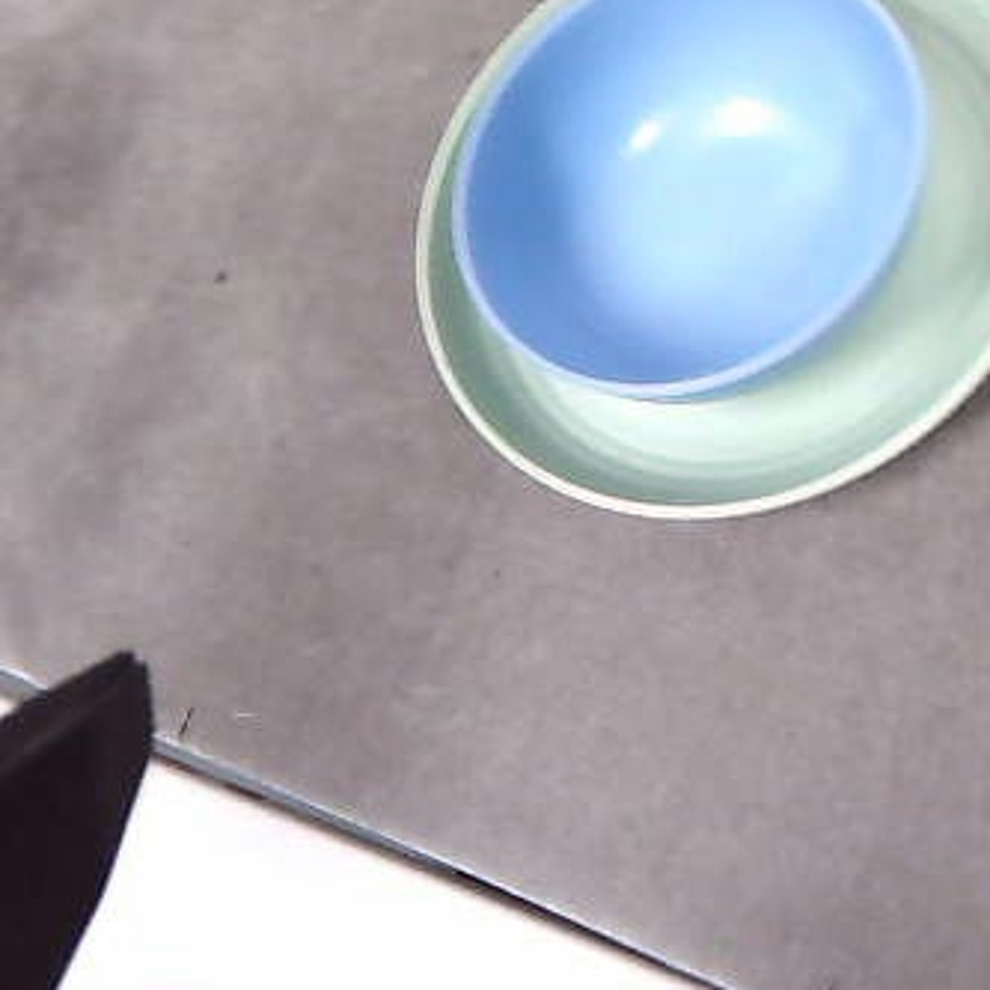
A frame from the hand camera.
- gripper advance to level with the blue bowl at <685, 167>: 13 inches
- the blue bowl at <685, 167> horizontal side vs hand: right
